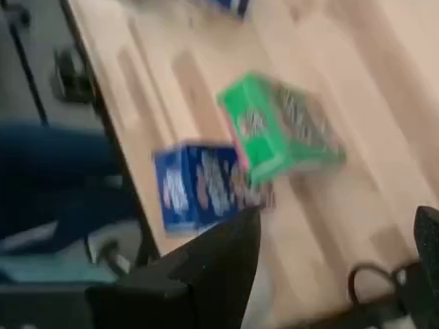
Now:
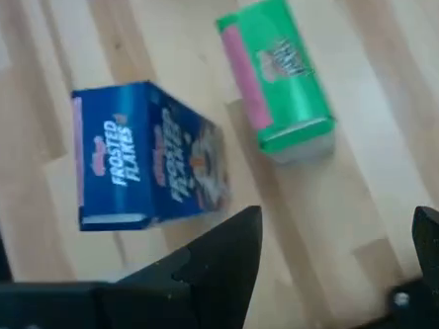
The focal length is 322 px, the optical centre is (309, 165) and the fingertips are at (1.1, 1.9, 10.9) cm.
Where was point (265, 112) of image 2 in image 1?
[245, 159]
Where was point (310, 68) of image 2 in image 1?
[274, 121]
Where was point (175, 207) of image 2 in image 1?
[217, 213]
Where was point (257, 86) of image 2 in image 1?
[239, 141]
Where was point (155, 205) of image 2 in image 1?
[199, 216]
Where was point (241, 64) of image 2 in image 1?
[230, 125]
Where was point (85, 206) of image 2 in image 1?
[165, 220]
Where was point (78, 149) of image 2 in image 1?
[157, 188]
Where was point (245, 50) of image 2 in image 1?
[230, 116]
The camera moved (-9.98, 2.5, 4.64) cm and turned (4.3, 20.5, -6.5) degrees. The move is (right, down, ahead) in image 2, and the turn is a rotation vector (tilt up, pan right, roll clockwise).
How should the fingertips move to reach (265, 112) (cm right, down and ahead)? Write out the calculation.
Same point in image 1: (245, 159)
Lens distortion: small
Corrected for the turn = (245, 159) rotated by (-4.3, -20.5, 6.5) degrees = (110, 169)
Disparity in x = 110 - 265 = -155 px
Pixels from centre = 110 - 309 = -199 px
Depth = (focal length · move right - pixels from centre · move ahead) / disparity = (322 · (-9.98) - (-199) · 4.64) / (-155) = (-3213.56 - (-923.36)) / (-155) = -2290.2 / (-155) = 14.8 cm
Right of the camera = (x - centre x) · depth / focal length = (265 - 309) · 14.8 / 322 = -2.0 cm
Down from the camera = (y - centre y) · depth / focal length = (112 - 165) · 14.8 / 322 = -2.4 cm
From the fingertips = (right, down, depth) - fingertips = (-2.0, -2.4, 14.8) - (1.1, 1.9, 10.9) = (-3.1, -4.3, 3.9) cm
Would the fingertips close on that exact spot? no
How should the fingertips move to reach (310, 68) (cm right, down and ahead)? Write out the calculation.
Same point in image 1: (274, 121)
Lens distortion: small
Corrected for the turn = (274, 121) rotated by (-4.3, -20.5, 6.5) degrees = (153, 131)
Disparity in x = 153 - 310 = -157 px
Pixels from centre = 153 - 309 = -156 px
Depth = (focal length · move right - pixels from centre · move ahead) / disparity = (322 · (-9.98) - (-156) · 4.64) / (-157) = (-3213.56 - (-723.84)) / (-157) = -2489.72 / (-157) = 15.9 cm
Right of the camera = (x - centre x) · depth / focal length = (310 - 309) · 15.9 / 322 = 0.0 cm
Down from the camera = (y - centre y) · depth / focal length = (68 - 165) · 15.9 / 322 = -4.8 cm
From the fingertips = (right, down, depth) - fingertips = (0.0, -4.8, 15.9) - (1.1, 1.9, 10.9) = (-1.1, -6.7, 5.0) cm
Would the fingertips close on that exact spot? no
